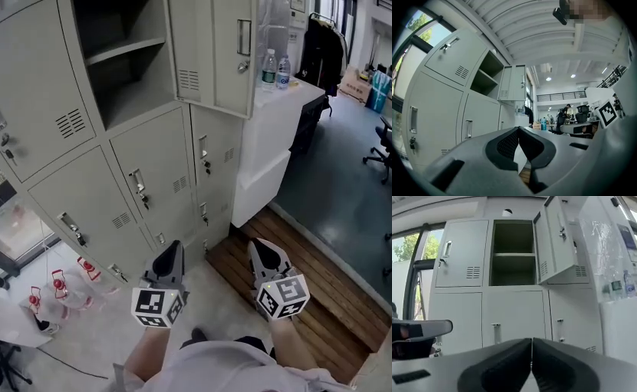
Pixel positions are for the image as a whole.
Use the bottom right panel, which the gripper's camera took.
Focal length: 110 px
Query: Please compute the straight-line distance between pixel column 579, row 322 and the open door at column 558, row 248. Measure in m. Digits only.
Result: 0.383
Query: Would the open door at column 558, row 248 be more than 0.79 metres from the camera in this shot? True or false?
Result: false
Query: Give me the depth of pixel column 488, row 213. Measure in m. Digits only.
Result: 1.174
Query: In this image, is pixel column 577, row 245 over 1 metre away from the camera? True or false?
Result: false
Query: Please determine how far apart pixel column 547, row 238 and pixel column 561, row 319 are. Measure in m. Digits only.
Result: 0.397
